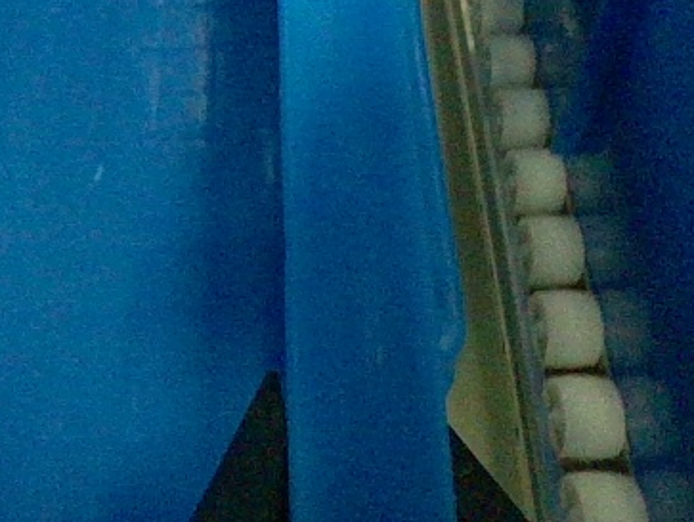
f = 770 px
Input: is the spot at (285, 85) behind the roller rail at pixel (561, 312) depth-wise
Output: no
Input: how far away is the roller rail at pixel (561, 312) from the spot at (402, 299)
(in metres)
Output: The distance is about 0.251m.
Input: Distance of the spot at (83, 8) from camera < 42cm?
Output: yes
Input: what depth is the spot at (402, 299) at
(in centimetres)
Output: 7.9cm or so.
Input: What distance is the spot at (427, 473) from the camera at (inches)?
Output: Roughly 2.9in.
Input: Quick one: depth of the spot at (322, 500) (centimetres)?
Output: Roughly 7.3cm.
